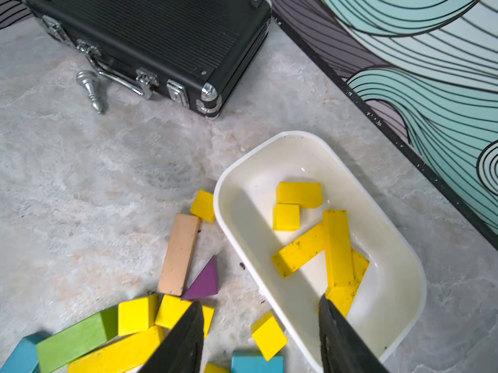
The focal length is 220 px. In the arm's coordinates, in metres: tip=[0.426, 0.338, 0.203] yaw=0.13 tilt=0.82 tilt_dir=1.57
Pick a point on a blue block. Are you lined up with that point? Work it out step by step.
Blue block: at (252, 370)
Where the gripper would land if lowered vertically: (236, 286)
Error right in the image: about 0.021 m
Error up in the image: about -0.081 m
Image right, in the arm's axes = (cos(yaw), sin(yaw)) = (cos(0.13), sin(0.13)) = (0.992, 0.130)
Image up, in the arm's axes = (-sin(yaw), cos(yaw)) = (-0.130, 0.992)
Move = error right * image right + error up * image up = 0.021 * (0.992, 0.130) + (-0.081) * (-0.130, 0.992) = (0.031, -0.078) m
New position = tip + move = (0.426, 0.338) + (0.031, -0.078) = (0.457, 0.260) m
Distance to move = sqrt(0.031^2 + (-0.078)^2) = 0.084 m
Lined up (within 0.02 m)? 0.084 >= 0.02, so no
